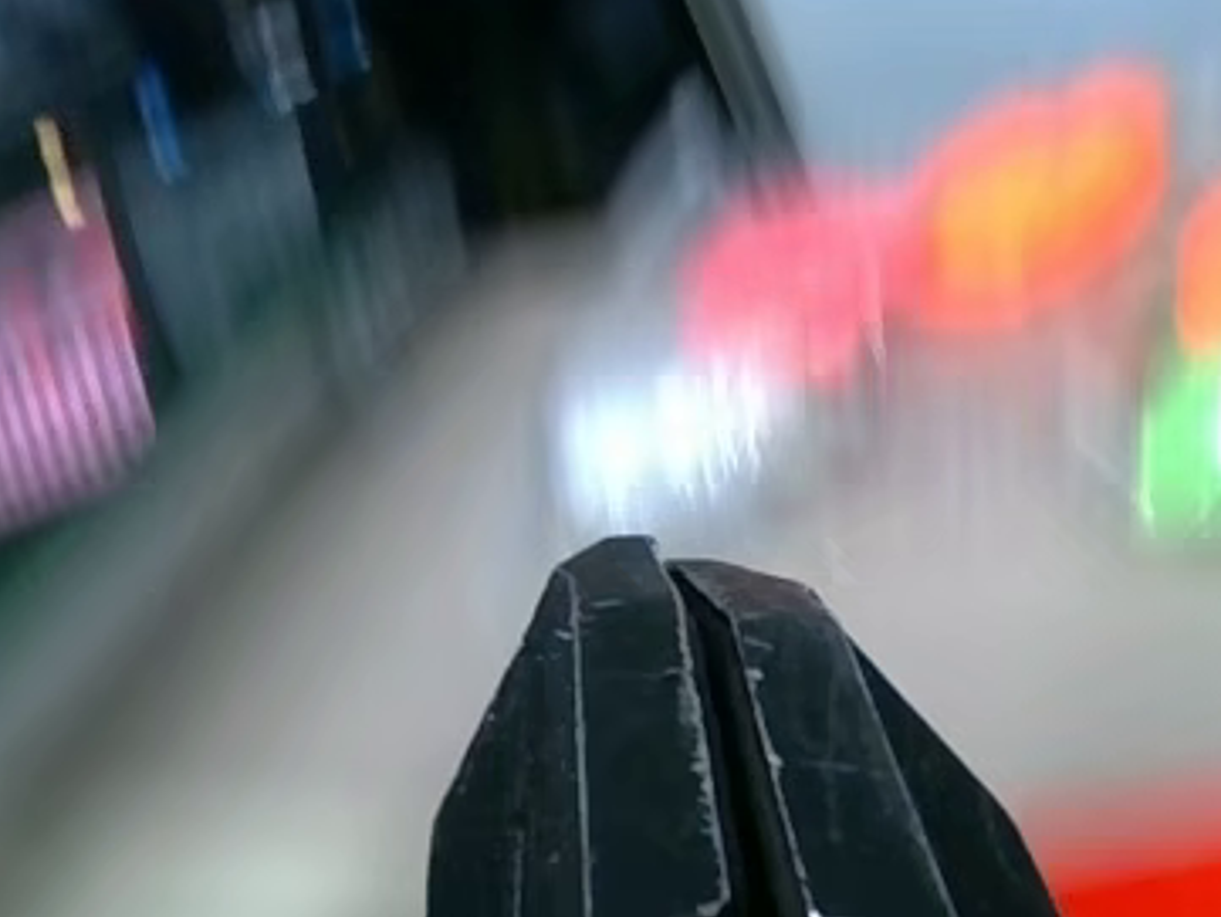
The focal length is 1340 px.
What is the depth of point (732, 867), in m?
0.063
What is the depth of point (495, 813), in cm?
7.0
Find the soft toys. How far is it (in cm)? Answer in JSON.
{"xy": [1036, 208], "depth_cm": 45.8}
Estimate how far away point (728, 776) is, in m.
0.071
